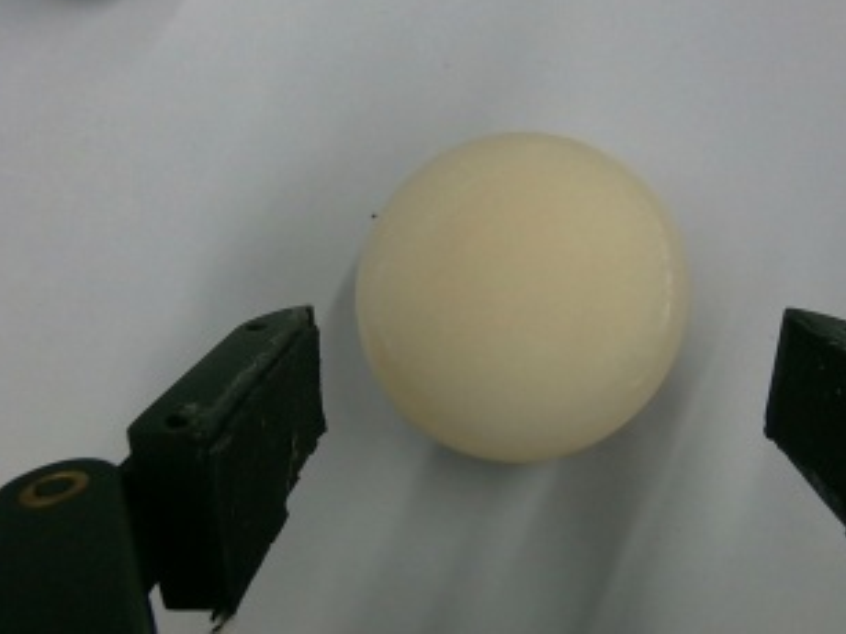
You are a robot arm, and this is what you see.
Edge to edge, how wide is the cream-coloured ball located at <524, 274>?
2.6 inches.
